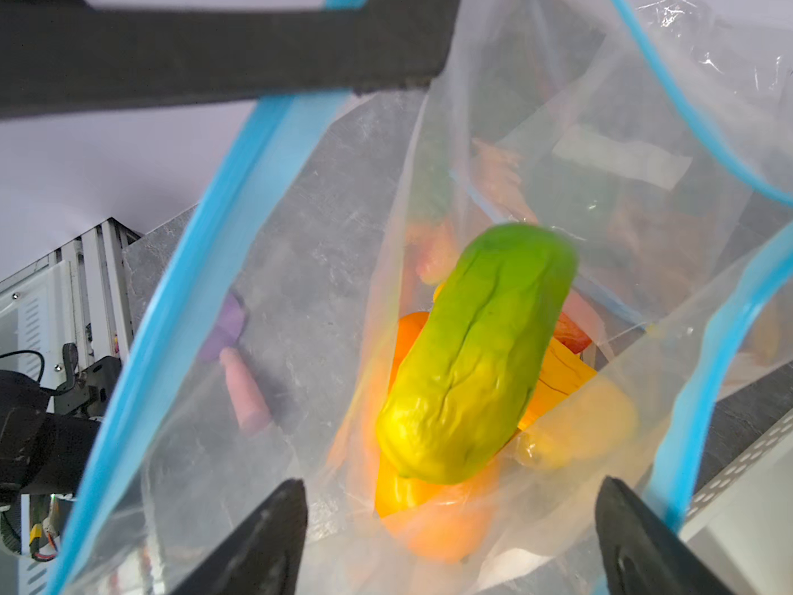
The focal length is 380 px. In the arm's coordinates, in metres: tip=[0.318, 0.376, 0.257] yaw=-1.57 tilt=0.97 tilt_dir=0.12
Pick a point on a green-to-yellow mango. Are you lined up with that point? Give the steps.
Green-to-yellow mango: pixel (469, 370)
Where the gripper would land if lowered vertically: (496, 512)
Gap right in the image: about 0.003 m
Gap up in the image: about 0.041 m
Image right, in the arm's axes = (cos(yaw), sin(yaw)) = (cos(-1.57), sin(-1.57)) = (0.001, -1.000)
Image up, in the arm's axes = (-sin(yaw), cos(yaw)) = (1.000, 0.001)
Move = gap right * image right + gap up * image up = 0.003 * (0.001, -1.000) + 0.041 * (1.000, 0.001) = (0.041, -0.003) m
Target = tip + move = (0.318, 0.376) + (0.041, -0.003) = (0.359, 0.373) m
Distance to move = sqrt(0.041^2 + (-0.003)^2) = 0.041 m
Lined up (within 0.02 m)? 0.041 >= 0.02, so no
